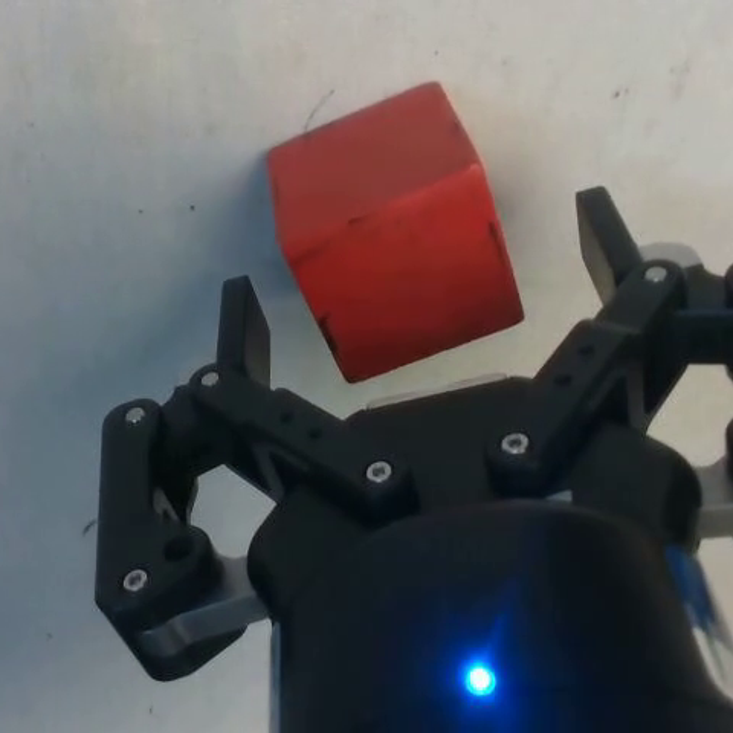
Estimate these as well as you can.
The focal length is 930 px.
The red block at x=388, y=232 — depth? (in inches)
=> around 8.4 inches
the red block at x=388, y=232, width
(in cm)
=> around 4.8 centimeters
